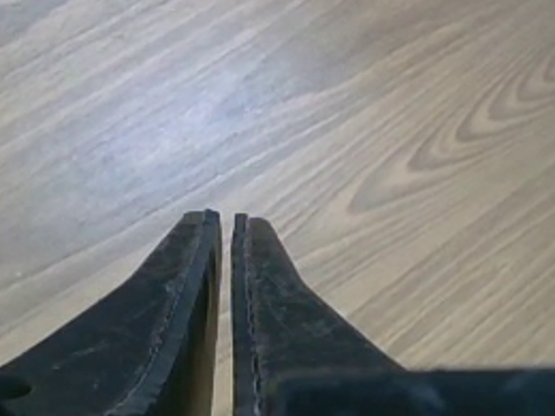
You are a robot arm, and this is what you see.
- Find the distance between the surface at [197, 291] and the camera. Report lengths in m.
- 0.104 m
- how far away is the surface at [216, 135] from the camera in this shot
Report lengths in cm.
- 31.6 cm
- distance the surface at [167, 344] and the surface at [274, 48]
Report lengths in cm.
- 24.6 cm
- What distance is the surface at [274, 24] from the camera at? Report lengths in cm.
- 31.9 cm
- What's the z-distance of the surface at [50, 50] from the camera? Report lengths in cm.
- 27.6 cm
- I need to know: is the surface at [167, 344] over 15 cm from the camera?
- nope
